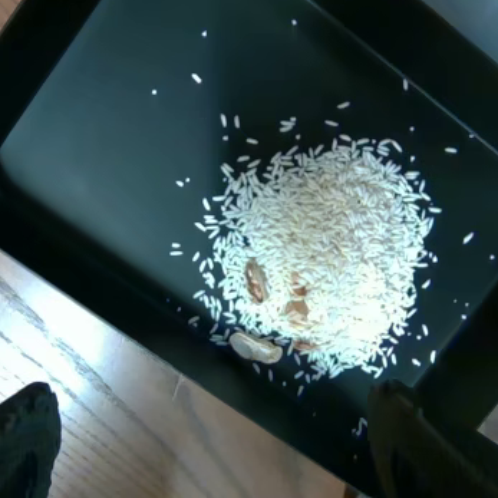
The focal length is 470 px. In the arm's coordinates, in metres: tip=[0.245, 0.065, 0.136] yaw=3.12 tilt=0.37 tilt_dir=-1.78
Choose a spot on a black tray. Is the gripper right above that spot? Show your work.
Black tray: pixel (60, 152)
Spot straight below the gripper: (188, 279)
Gap right in the image ≈ -0.062 m
Gap up in the image ≈ 0.063 m
Image right, in the arm's axes = (cos(yaw), sin(yaw)) = (cos(3.12), sin(3.12)) = (-1.000, 0.022)
Image up, in the arm's axes = (-sin(yaw), cos(yaw)) = (-0.022, -1.000)
Move = gap right × image right + gap up × image up = -0.062 × (-1.000, 0.022) + 0.063 × (-0.022, -1.000) = (0.061, -0.064) m
Goal = tip + move = (0.245, 0.065) + (0.061, -0.064) = (0.306, 0.001) m
Length of the move = √(0.061² + (-0.064)²) = 0.088 m
Lined up (within 0.02 m)? 0.088 ≥ 0.02, so no
